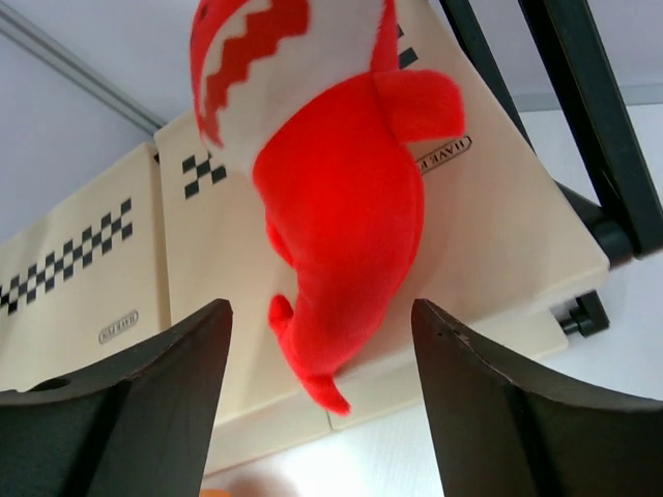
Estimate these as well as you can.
[request] When you look at this picture and think about how far things are from the camera, which would you say is nearer, the red shark seen at (337, 206) or the surface at (592, 205)?
[reply] the red shark seen at (337, 206)
[request] I'd like the distance from the camera to the surface at (179, 94). Answer in centimeters.
[reply] approximately 67.3 centimetres
[request] Out of the surface at (442, 384) and the surface at (281, 435), which one is the farther away?
[reply] the surface at (281, 435)
[request] distance from camera to the surface at (420, 338)? Answer in centimeters.
[reply] approximately 13.6 centimetres
[request] Is the camera more than 56 centimetres away from the surface at (90, 360)? Reply YES or NO.
[reply] NO
[request] How far from the camera would you say the surface at (532, 330) is? Answer in centimeters.
[reply] approximately 35.1 centimetres
